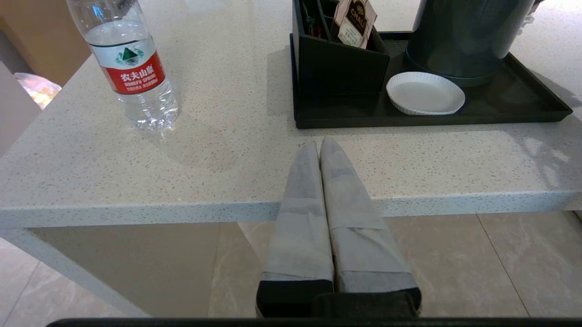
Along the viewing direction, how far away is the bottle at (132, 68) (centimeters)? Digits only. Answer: 29.9
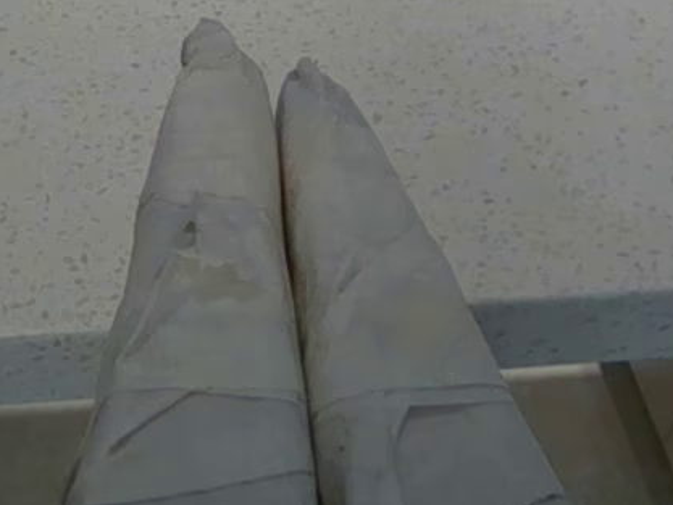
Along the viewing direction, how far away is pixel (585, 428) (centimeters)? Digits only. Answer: 130.0
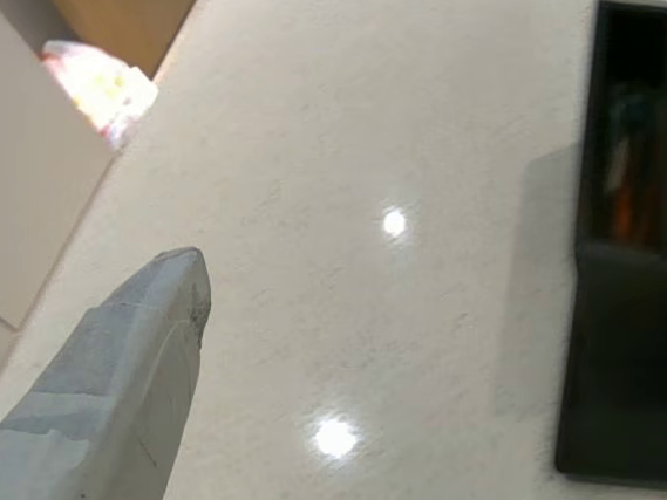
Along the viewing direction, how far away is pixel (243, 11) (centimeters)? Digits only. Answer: 67.7
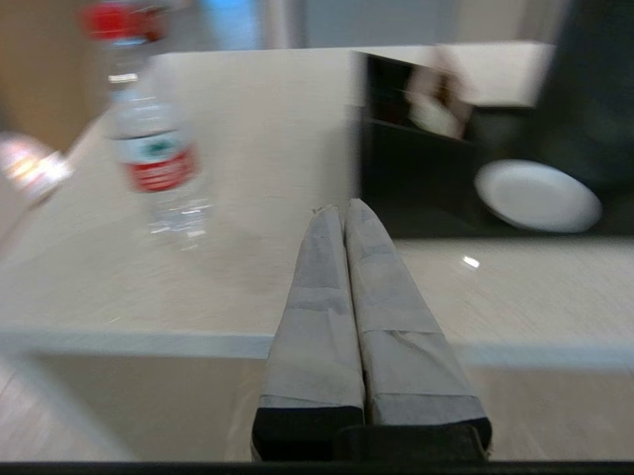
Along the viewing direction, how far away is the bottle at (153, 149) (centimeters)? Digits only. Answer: 34.5
